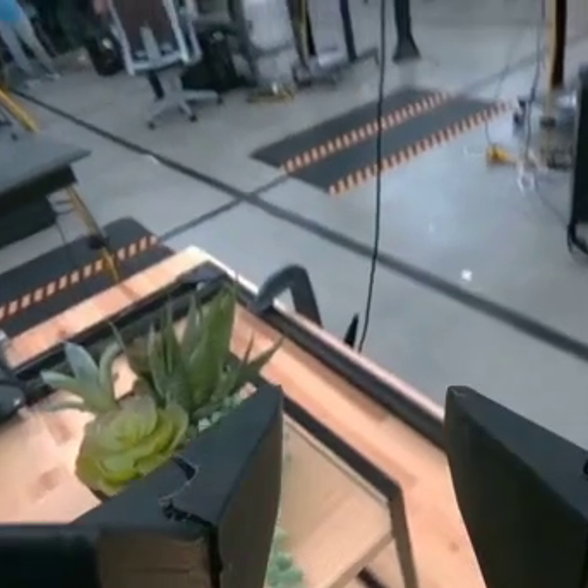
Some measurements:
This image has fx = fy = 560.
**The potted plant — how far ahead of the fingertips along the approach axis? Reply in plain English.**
For the fingertips to be even with the potted plant, the arm must advance 19.7 cm.

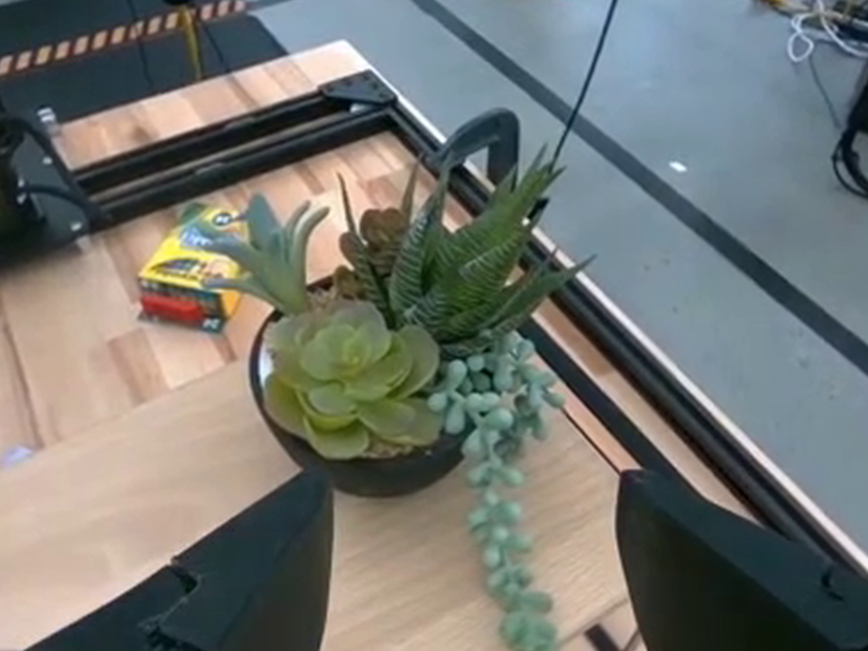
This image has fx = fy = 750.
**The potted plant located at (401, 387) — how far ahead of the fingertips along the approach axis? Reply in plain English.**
For the fingertips to be even with the potted plant located at (401, 387), the arm must advance 16.9 cm.

